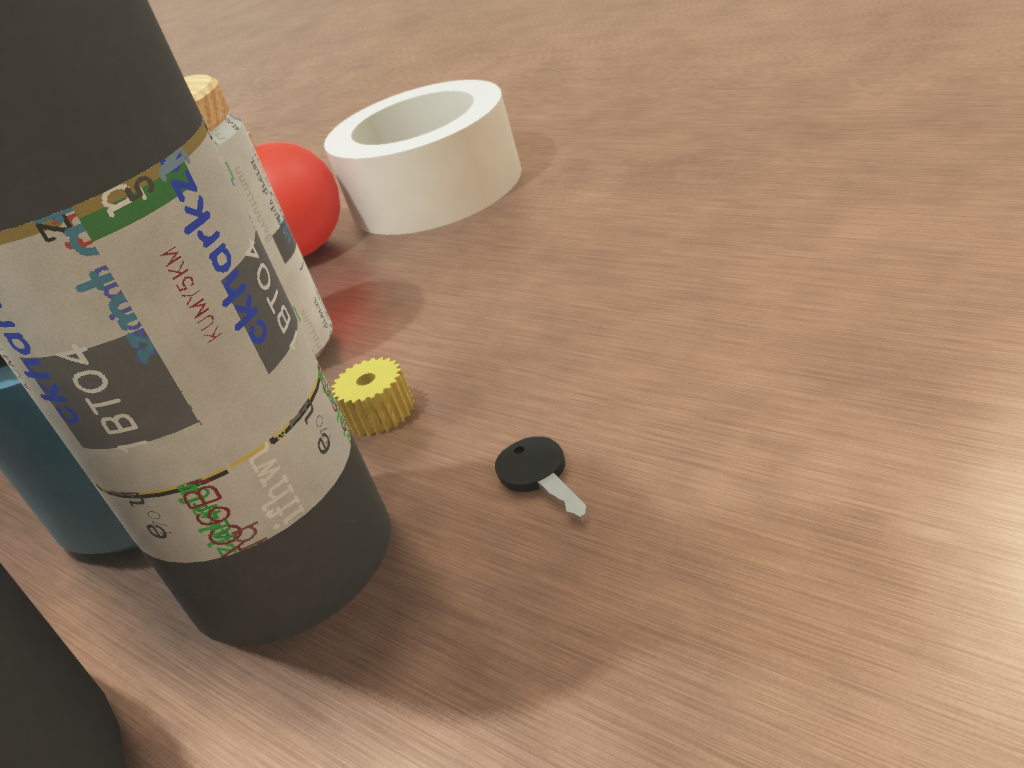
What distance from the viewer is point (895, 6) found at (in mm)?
609

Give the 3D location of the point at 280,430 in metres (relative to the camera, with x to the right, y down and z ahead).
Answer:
(-0.067, 0.013, 0.258)

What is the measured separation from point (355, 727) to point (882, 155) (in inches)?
14.33

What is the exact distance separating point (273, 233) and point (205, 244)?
165mm

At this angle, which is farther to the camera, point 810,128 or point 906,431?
point 810,128

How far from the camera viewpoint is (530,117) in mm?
619

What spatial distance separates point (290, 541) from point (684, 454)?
0.134 meters

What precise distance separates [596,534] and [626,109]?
1.232 feet

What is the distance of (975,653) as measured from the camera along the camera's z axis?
0.734 feet

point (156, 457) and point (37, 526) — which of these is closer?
point (156, 457)

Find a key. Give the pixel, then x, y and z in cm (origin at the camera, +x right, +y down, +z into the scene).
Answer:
[538, 472], at (0.9, 3.1, 31.5)

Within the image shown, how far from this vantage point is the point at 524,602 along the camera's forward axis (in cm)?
27.4

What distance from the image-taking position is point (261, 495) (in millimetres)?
259

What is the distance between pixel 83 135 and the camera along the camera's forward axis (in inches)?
7.90

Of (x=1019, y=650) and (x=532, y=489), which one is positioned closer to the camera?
(x=1019, y=650)

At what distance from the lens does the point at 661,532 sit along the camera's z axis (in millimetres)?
283

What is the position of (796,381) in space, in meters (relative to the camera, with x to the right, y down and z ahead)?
(0.103, -0.001, 0.324)

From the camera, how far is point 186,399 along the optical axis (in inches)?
9.31
